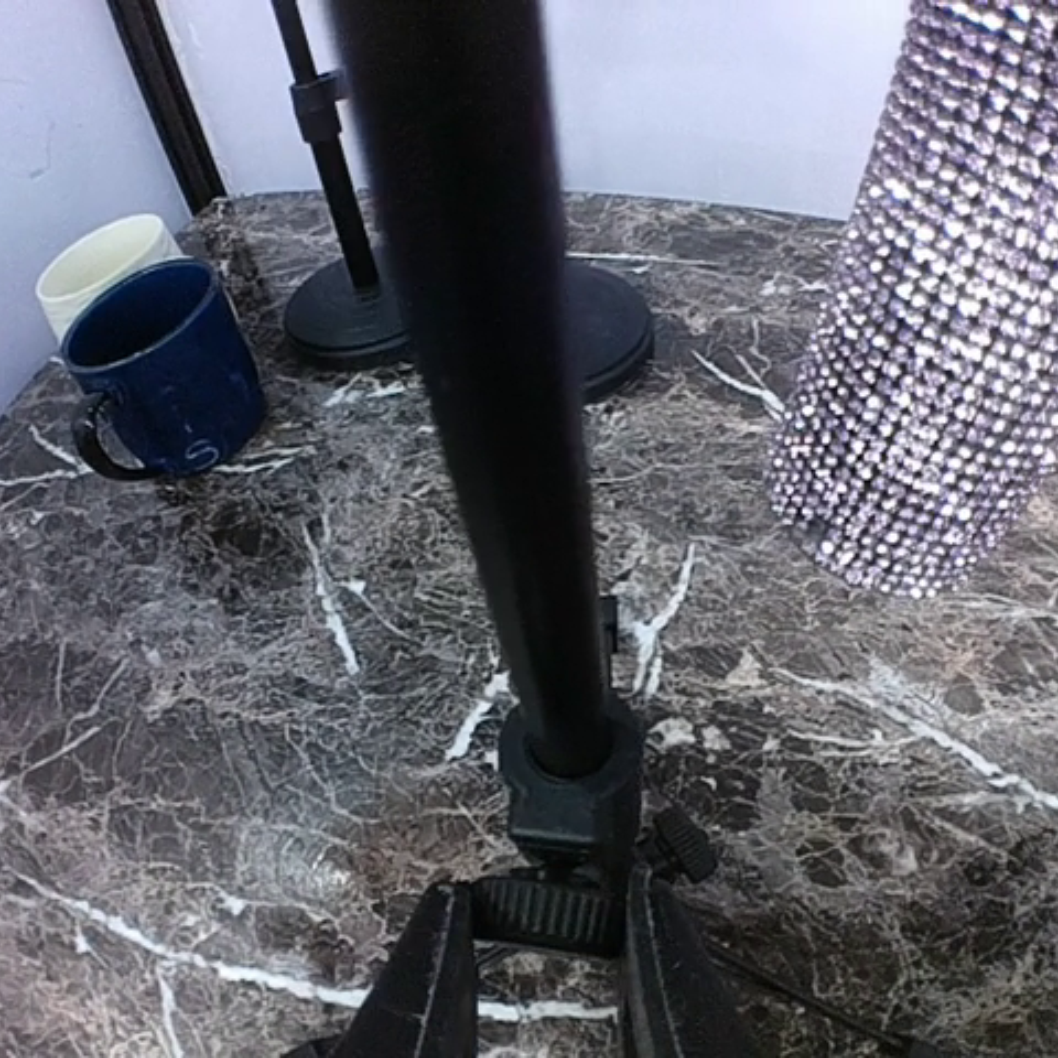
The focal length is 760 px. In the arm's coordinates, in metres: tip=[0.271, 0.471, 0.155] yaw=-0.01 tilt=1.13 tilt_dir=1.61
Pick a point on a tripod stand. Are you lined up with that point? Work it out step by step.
Tripod stand: at (503, 230)
Spot straight below the gripper: (594, 991)
Offset right in the picture ≈ 0.007 m (measured in the arm's xy plane; from this camera angle, the point appears left of the landing spot)
Offset up in the picture ≈ 0.015 m
Picture right, in the arm's axes = (cos(yaw), sin(yaw)) = (cos(-0.01), sin(-0.01)) = (1.000, -0.010)
Picture up, in the arm's axes = (-sin(yaw), cos(yaw)) = (0.010, 1.000)
Move = offset right × picture right + offset up × picture up = 0.007 × (1.000, -0.010) + 0.015 × (0.010, 1.000) = (0.007, 0.015) m
Target = tip + move = (0.271, 0.471) + (0.007, 0.015) = (0.278, 0.486) m
Length of the move = √(0.007² + 0.015²) = 0.017 m
Lined up (within 0.02 m)? 0.017 < 0.02, so yes
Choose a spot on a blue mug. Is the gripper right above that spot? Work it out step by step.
Blue mug: at (159, 358)
Spot straight below the gripper: (594, 991)
Offset right in the picture ≈ -0.179 m
Offset up in the picture ≈ 0.233 m
Picture right, in the arm's axes = (cos(yaw), sin(yaw)) = (cos(-0.01), sin(-0.01)) = (1.000, -0.010)
Picture up, in the arm's axes = (-sin(yaw), cos(yaw)) = (0.010, 1.000)
Move = offset right × picture right + offset up × picture up = -0.179 × (1.000, -0.010) + 0.233 × (0.010, 1.000) = (-0.177, 0.235) m
Target = tip + move = (0.271, 0.471) + (-0.177, 0.235) = (0.094, 0.706) m
Length of the move = √((-0.177)² + 0.235²) = 0.294 m
Lined up (within 0.02 m)? 0.294 ≥ 0.02, so no
